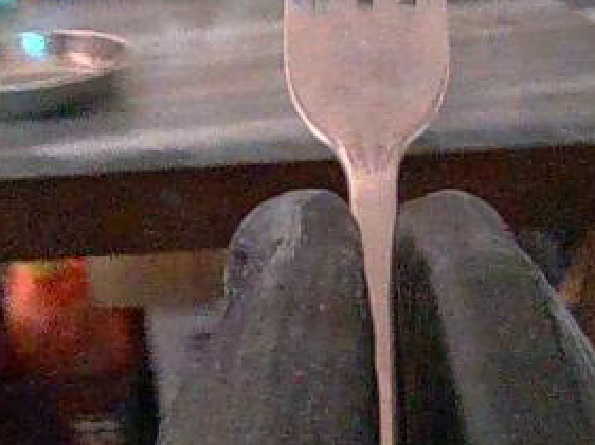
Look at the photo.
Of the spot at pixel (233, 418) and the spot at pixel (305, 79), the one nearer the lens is the spot at pixel (233, 418).
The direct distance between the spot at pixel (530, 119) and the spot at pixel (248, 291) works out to 51.3 centimeters.
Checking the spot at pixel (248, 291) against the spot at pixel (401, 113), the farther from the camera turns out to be the spot at pixel (401, 113).
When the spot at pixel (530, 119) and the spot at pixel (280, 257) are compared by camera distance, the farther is the spot at pixel (530, 119).
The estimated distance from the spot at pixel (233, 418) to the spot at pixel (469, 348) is 1.9 centimeters.
